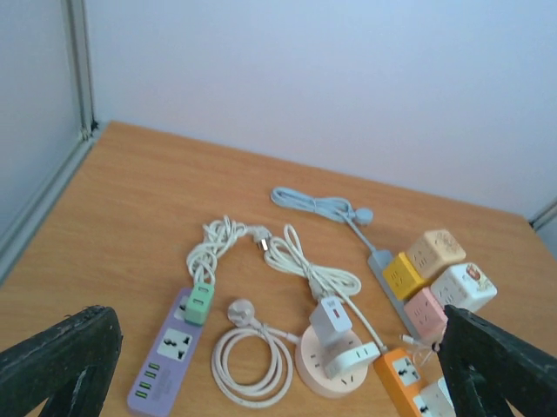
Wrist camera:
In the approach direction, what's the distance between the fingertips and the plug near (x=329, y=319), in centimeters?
27.0 cm from the fingertips.
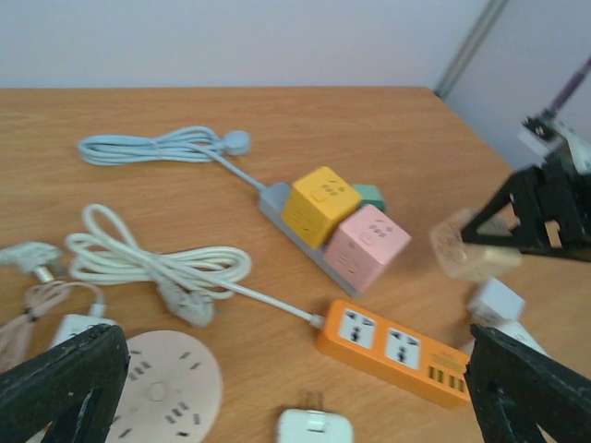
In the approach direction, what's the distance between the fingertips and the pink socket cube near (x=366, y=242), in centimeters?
24.4 cm from the fingertips.
